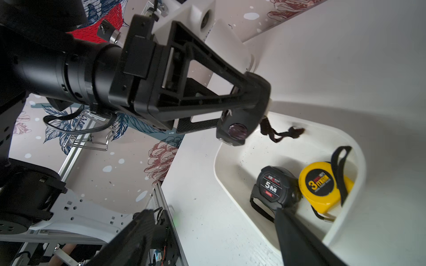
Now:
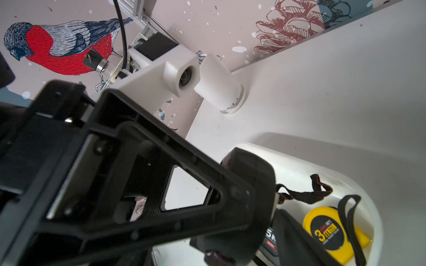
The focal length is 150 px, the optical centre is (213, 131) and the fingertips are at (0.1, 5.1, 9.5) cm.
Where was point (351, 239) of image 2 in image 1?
[339, 186]
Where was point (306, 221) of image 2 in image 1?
[302, 174]
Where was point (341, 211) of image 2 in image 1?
[333, 163]
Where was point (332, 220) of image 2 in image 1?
[325, 172]
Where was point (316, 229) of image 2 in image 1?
[310, 180]
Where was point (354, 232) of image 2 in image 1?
[343, 180]
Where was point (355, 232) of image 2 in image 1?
[344, 181]
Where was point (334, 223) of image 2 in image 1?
[326, 174]
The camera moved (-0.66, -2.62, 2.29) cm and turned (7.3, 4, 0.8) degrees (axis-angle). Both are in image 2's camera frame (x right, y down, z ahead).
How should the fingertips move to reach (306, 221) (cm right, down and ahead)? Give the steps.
In image 1: (302, 174)
Lens distortion: small, but non-square pixels can throw off triangulation
Estimated depth ≈ 20.6 cm
Right of the camera ≈ 12.8 cm
Down from the camera ≈ 11.6 cm
From the fingertips = (right, down, depth) - fingertips = (12.8, 11.6, 20.6) - (0.1, 5.1, 9.5) = (12.7, 6.5, 11.1) cm
Would the fingertips close on that exact spot? no
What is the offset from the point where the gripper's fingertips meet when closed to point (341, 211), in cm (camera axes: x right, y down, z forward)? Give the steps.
In image 1: (333, 163)
Lens distortion: small, but non-square pixels can throw off triangulation
Estimated depth ≈ 17.5 cm
Right of the camera ≈ 15.0 cm
Down from the camera ≈ 8.8 cm
From the fingertips = (right, down, depth) - fingertips = (15.0, 8.8, 17.5) - (0.1, 5.1, 9.5) = (14.9, 3.7, 8.0) cm
Would the fingertips close on that exact spot? no
